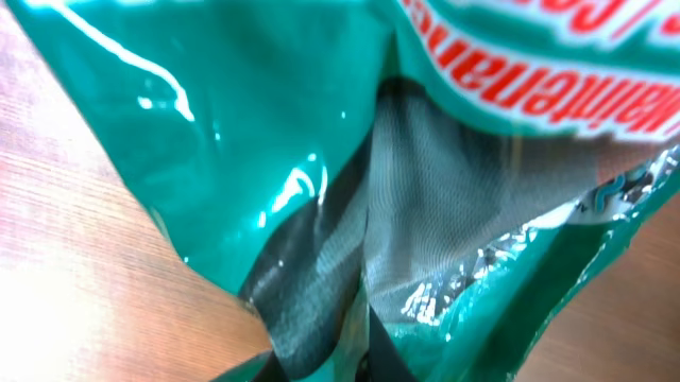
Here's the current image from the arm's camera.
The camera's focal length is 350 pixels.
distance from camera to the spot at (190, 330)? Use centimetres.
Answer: I'd estimate 19.7 centimetres.
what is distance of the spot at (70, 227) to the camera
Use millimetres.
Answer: About 184 millimetres.
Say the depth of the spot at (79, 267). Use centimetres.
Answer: I'd say 18.8 centimetres.
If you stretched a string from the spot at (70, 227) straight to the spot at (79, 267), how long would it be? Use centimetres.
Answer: Around 2.3 centimetres.
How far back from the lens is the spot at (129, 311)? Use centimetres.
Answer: 19.3 centimetres.
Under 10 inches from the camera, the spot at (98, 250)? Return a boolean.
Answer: True
